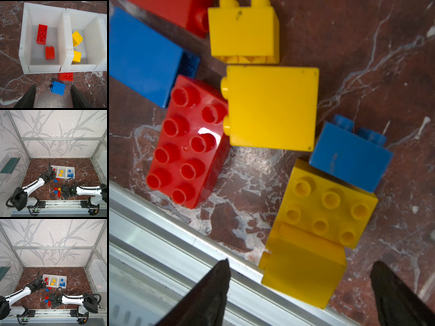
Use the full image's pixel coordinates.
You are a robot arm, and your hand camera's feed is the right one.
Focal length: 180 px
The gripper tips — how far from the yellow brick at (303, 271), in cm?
That's about 0.6 cm.
